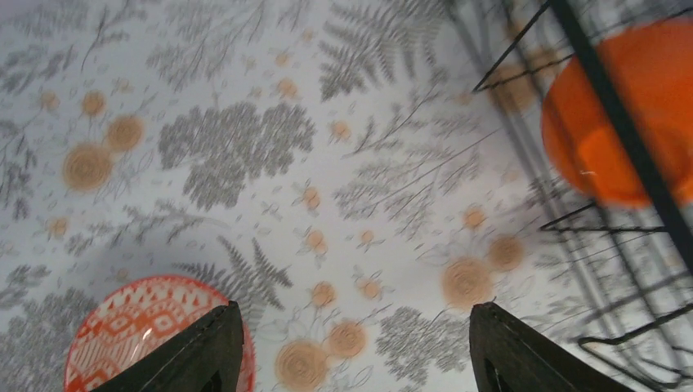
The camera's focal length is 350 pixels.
**distance camera pixel column 669, row 103
[a] 16.9 cm
[b] 25.0 cm**
a

**In the actual world, pixel column 154, row 285 is how far from pixel column 158, row 256?
[a] 3.0 cm
[b] 5.4 cm
[c] 1.7 cm
[d] 9.7 cm**
b

**Figure out the depth difference between pixel column 158, row 256 and the closer pixel column 105, row 363
[a] 8.5 cm
[b] 16.6 cm
[c] 4.3 cm
[d] 2.2 cm**
c

**How far does pixel column 394, row 98 lie from the point of view of this shot?
[a] 30.4 cm
[b] 17.9 cm**
a

**I need to know which of pixel column 154, row 285 and pixel column 391, row 238 is farther from the camera.
[a] pixel column 391, row 238
[b] pixel column 154, row 285**
a

**Has pixel column 34, row 82 got more than 14 cm of space between it and the camera?
[a] No
[b] Yes**
b

**How far apart are pixel column 391, row 238 and pixel column 34, row 82 in real space, point to point?
[a] 10.2 cm
[b] 15.1 cm
[c] 32.9 cm
[d] 22.3 cm**
c

